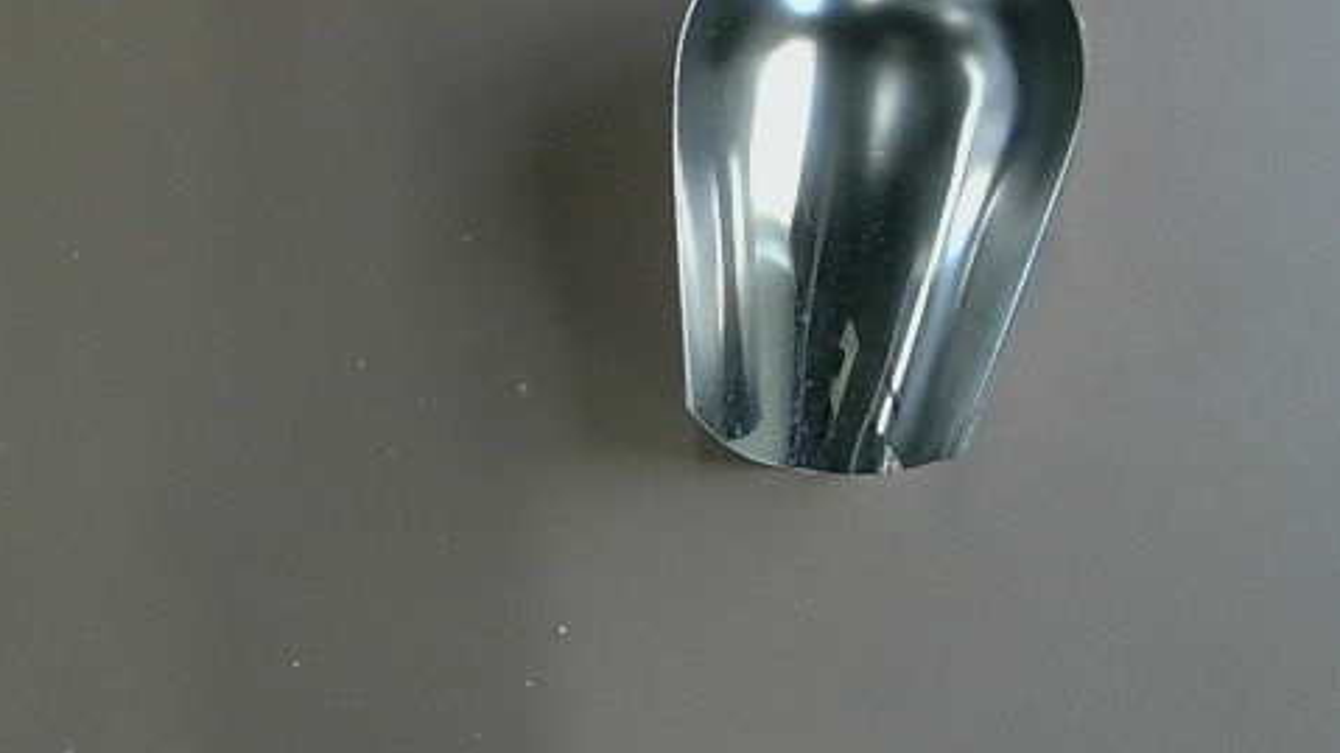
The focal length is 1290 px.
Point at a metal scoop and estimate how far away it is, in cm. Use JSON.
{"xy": [879, 46], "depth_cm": 31.8}
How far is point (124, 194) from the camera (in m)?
0.346
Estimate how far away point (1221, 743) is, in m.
0.328
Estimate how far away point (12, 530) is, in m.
0.341
